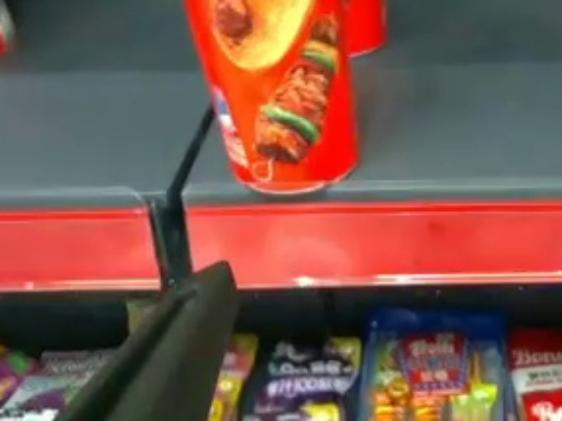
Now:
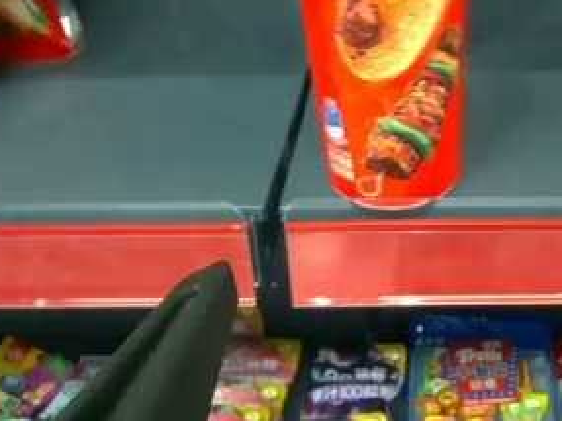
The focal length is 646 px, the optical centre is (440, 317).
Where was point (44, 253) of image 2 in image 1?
out of view
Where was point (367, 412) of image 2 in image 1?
[320, 404]
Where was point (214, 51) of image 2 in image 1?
[142, 48]
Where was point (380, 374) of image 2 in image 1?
[335, 368]
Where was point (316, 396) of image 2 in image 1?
[271, 389]
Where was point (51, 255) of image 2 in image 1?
out of view
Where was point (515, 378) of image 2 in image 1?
[466, 370]
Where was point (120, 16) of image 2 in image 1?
[55, 15]
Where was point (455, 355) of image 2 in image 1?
[407, 347]
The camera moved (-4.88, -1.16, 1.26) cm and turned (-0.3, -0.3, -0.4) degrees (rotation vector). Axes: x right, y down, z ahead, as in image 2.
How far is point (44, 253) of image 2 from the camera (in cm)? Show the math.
Same point in image 1: out of view, so can't triangulate
Depth by eye ≈ 29.7 cm
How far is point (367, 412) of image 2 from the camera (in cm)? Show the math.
Same point in image 1: (320, 404)
Lens distortion: small
With the camera's turn undone = (320, 404) rotated by (0.3, 0.3, 0.4) degrees = (323, 400)
Disparity in x = 323 − 367 = -44 px
Pixels from centre = 323 − 440 = -117 px
Depth = (focal length × move right − pixels from centre × move ahead) ÷ disparity = (646 × (-4.88) − (-117) × 1.26) ÷ (-44) = (-3152.48 − (-147.42)) ÷ (-44) = -3005.06 ÷ (-44) = 68.3 cm
